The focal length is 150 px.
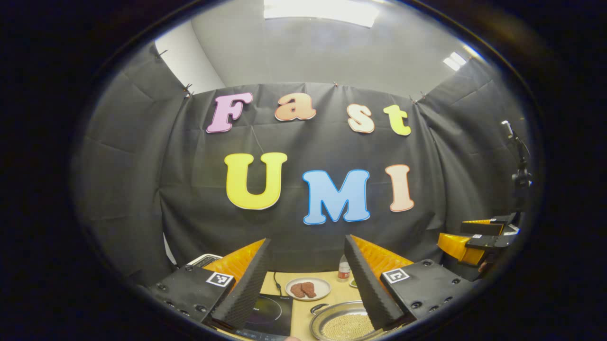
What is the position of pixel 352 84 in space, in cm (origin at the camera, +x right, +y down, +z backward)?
(81.0, -165.3, -200.3)

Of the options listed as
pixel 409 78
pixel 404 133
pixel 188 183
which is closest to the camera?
pixel 188 183

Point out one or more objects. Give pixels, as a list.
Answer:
- table [299,317]
- dark induction cooktop [270,314]
- plate [308,288]

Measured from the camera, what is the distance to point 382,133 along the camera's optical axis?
84.4cm

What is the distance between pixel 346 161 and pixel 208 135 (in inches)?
33.80

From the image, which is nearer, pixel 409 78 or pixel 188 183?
pixel 188 183

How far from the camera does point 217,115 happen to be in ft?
2.750

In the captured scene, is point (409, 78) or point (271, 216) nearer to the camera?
point (271, 216)

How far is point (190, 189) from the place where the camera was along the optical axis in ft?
2.415

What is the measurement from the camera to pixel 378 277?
0.219 feet

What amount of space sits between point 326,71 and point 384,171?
6.678 feet

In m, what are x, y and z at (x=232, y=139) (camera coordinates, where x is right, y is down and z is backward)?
(-0.414, -0.220, -0.801)

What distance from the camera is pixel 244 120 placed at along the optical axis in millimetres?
835

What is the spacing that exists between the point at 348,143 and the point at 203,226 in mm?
1023

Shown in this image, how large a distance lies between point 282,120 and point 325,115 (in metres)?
0.260

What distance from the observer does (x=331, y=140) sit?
0.818 m

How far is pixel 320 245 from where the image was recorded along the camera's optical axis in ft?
2.442

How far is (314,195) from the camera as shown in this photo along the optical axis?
759 millimetres
